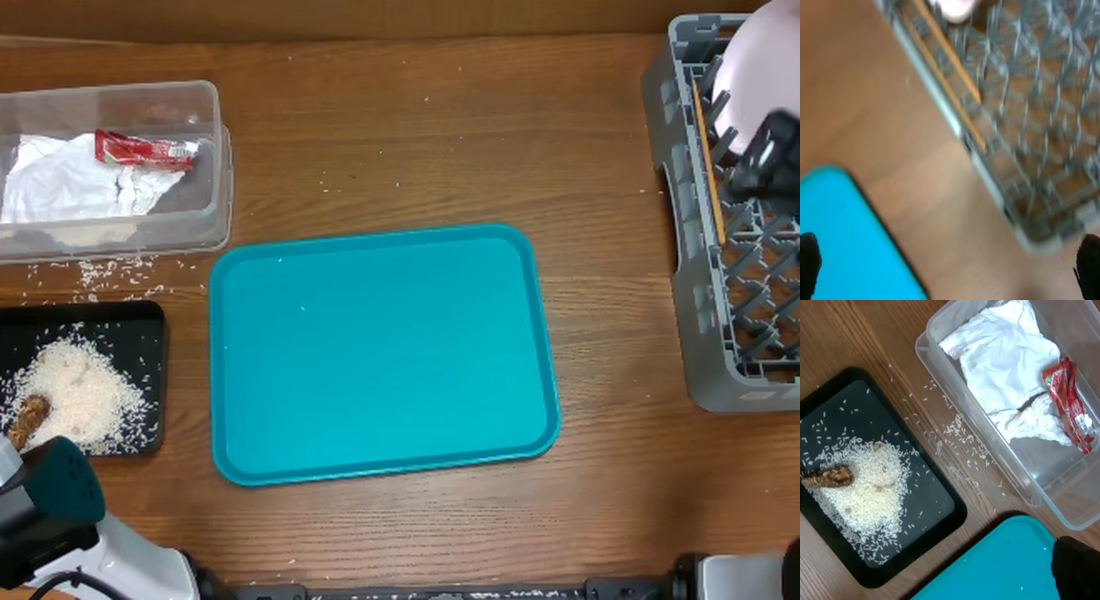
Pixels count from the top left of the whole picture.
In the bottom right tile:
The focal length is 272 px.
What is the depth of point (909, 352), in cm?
40.3
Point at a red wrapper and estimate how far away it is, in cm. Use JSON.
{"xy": [1067, 399], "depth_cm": 38.2}
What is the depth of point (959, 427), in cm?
41.5
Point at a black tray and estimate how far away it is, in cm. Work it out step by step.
Pixel: (824, 409)
Edges: (801, 401), (920, 556)
Span in the image = sqrt((920 - 801)^2 + (556 - 401)^2) = 195 px
Real span: about 28.9 cm
Depth = focal length * real span / span in the image = 272 * 28.9 / 195 = 40.3 cm
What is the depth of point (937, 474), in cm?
41.3
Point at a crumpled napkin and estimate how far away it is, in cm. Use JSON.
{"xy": [1003, 362], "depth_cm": 37.8}
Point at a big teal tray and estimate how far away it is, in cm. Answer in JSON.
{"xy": [1007, 559], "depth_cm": 42.7}
